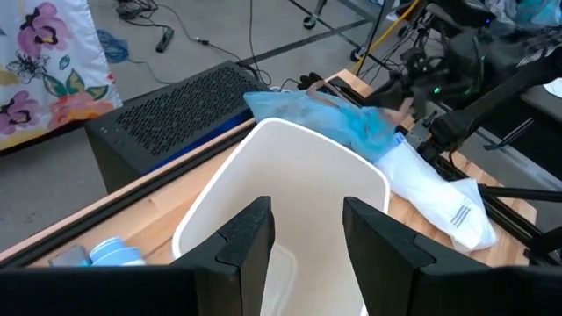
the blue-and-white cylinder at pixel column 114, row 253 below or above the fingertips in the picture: below
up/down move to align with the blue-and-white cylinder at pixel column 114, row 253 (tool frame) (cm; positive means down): 22.8
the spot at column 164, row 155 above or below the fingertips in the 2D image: above
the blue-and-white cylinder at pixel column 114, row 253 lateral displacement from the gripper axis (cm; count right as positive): -27.3
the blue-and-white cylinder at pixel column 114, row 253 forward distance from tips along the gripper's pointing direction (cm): 26.5
